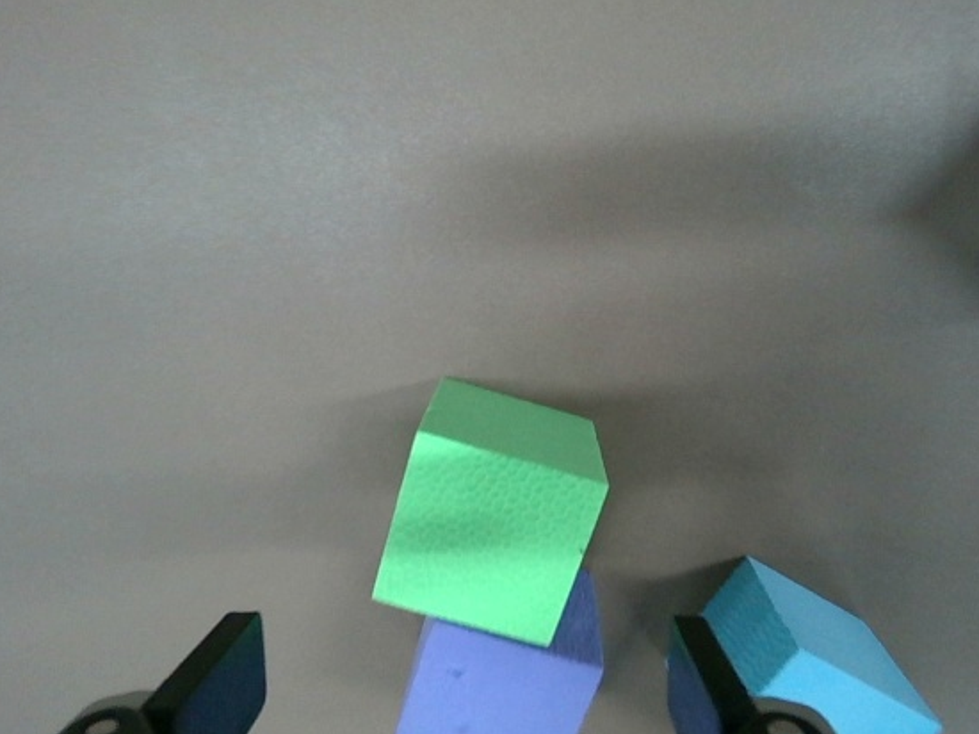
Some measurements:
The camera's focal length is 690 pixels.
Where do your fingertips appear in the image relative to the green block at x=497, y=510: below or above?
below
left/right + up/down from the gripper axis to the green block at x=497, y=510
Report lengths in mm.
right 7, up 24
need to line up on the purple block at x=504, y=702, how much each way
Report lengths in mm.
right 9, down 47
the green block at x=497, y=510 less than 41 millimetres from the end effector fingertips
nope
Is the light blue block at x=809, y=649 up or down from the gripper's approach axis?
down
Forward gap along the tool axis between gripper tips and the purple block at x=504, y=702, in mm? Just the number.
66
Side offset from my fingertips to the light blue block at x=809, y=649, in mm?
right 110
